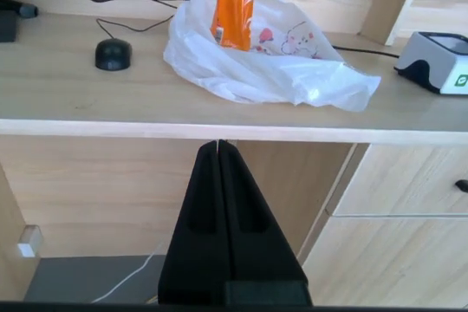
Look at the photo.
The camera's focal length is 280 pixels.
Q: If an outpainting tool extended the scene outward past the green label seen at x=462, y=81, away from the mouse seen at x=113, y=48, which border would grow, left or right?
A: right
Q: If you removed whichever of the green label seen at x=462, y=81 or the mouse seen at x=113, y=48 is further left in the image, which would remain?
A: the green label
